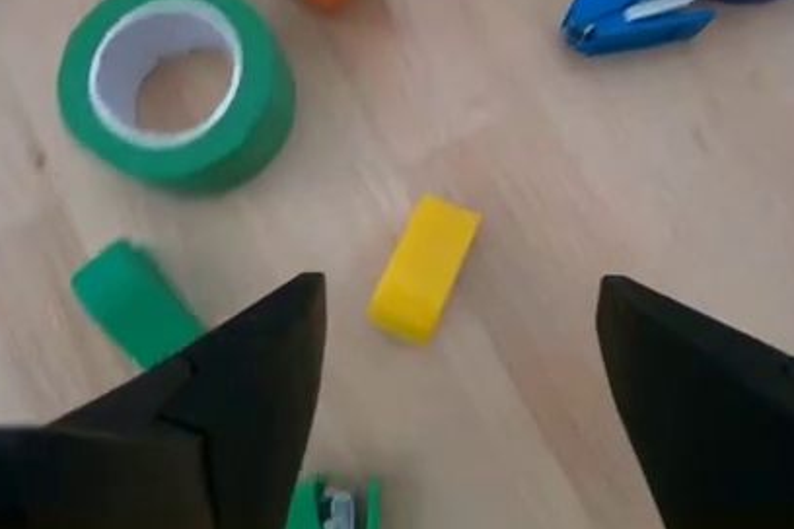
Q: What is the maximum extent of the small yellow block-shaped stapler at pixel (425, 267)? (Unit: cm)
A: 3.8 centimetres.
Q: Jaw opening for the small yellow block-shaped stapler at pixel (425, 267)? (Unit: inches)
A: 0.7 inches.
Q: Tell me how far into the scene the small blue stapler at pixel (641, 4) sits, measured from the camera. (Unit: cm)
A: 18.0 centimetres.
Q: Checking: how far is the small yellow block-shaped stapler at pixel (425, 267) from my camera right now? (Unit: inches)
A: 6.4 inches.
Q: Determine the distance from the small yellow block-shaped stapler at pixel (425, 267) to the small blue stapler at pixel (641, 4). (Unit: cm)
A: 9.7 centimetres.
